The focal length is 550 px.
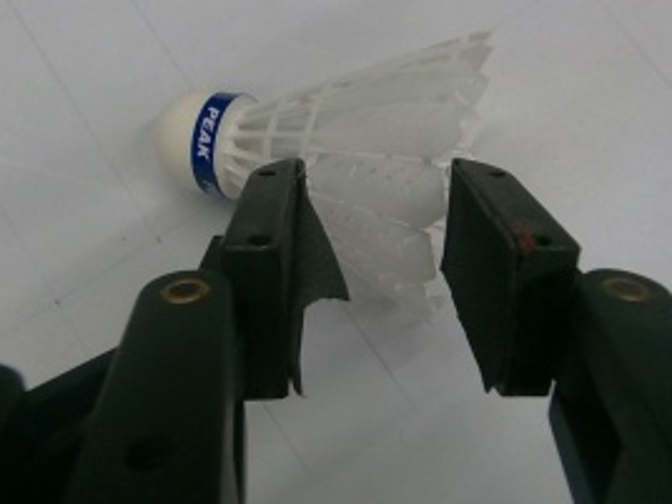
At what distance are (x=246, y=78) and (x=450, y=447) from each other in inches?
6.45

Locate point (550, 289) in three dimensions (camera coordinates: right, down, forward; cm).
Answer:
(3.3, 0.6, 8.2)

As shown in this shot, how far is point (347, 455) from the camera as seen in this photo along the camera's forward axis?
17.8cm

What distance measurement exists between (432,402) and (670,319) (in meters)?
0.131

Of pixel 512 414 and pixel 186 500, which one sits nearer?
pixel 186 500

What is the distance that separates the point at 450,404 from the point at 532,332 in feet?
0.391

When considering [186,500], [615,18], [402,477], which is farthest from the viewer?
[615,18]

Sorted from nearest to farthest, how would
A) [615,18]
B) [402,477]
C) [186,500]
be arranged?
[186,500] < [402,477] < [615,18]

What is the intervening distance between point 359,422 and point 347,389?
0.011 meters

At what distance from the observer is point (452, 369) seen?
202 millimetres

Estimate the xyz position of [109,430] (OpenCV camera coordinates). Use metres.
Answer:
(-0.024, 0.019, 0.058)

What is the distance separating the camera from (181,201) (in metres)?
0.211

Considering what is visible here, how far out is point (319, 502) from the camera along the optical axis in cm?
17.2

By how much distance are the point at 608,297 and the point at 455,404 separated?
0.427ft

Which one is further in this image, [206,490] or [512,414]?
[512,414]

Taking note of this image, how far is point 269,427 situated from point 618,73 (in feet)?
0.762

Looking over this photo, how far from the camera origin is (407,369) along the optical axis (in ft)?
0.644

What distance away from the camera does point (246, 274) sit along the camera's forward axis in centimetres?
8.3

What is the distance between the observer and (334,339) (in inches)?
7.56

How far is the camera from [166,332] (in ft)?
0.235

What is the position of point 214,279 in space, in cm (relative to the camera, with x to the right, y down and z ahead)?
(-1.8, 0.4, 8.2)

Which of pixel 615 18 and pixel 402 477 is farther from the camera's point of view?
pixel 615 18

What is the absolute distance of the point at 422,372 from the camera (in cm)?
19.8
